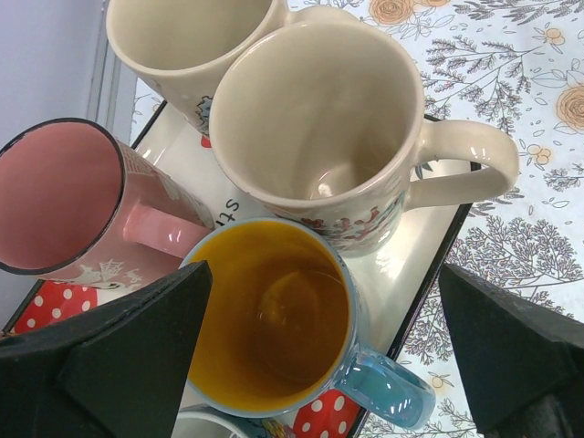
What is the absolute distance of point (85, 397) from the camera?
0.254 ft

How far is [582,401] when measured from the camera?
0.061m

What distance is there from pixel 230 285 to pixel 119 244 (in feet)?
0.198

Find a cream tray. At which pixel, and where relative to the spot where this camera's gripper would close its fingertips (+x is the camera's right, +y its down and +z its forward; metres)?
(398, 271), offset (0.062, 0.016, 0.119)

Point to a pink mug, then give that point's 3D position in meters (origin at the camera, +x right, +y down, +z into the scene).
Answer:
(49, 196), at (-0.141, -0.013, 0.241)

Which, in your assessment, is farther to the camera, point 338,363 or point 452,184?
point 452,184

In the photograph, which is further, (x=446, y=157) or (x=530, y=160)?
(x=530, y=160)

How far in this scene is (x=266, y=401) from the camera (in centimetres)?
17.0

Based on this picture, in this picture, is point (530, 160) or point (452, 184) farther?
point (530, 160)

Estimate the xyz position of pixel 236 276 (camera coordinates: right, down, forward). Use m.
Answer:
(-0.031, 0.033, 0.226)

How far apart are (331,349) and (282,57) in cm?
17.9

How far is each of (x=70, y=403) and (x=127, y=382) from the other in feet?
0.066

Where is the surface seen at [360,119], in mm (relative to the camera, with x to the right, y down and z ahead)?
(42, -60, 233)

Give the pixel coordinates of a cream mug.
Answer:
[324,119]

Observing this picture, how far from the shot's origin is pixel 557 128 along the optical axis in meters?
0.274

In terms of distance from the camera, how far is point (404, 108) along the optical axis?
6.84 inches

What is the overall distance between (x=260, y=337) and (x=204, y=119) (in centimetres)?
14.4

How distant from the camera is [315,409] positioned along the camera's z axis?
254 millimetres

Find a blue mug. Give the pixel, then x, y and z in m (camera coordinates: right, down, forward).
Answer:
[267,319], at (-0.016, 0.069, 0.271)

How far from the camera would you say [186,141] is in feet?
1.136

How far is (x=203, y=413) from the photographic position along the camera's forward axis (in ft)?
0.555
